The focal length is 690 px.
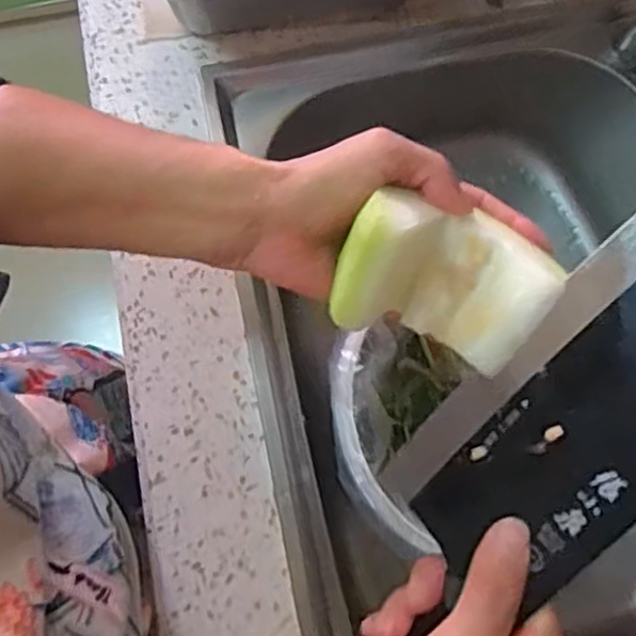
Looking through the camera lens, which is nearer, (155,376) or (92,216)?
(92,216)

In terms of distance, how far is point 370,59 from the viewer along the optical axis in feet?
1.863

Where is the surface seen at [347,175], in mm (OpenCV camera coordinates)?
(12, -63, 294)

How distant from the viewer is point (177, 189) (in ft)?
0.988

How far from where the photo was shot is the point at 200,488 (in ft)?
1.687

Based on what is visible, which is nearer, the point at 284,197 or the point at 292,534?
the point at 284,197

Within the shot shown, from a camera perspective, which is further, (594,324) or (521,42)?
(521,42)

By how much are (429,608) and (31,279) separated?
798mm

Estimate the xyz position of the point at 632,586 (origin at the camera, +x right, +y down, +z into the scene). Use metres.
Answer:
(0.277, 0.226, 0.689)

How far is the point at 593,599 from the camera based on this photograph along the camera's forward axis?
2.284 feet

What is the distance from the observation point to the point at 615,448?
299 mm

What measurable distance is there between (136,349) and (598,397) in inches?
13.23

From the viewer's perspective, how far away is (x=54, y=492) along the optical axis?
397mm

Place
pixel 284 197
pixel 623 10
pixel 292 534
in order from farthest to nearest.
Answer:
1. pixel 623 10
2. pixel 292 534
3. pixel 284 197

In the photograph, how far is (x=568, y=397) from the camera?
1.016 ft

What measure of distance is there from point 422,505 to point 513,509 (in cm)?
4.4

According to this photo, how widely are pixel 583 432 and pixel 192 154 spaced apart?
0.204 m

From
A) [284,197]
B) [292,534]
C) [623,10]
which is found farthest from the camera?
[623,10]

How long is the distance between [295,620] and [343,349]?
177mm

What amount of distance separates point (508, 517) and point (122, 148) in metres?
0.230

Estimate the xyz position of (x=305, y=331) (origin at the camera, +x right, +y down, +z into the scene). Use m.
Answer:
(-0.013, 0.007, 0.692)

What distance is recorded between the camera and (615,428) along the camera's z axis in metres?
0.300

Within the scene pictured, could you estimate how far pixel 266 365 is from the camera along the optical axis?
52.9cm
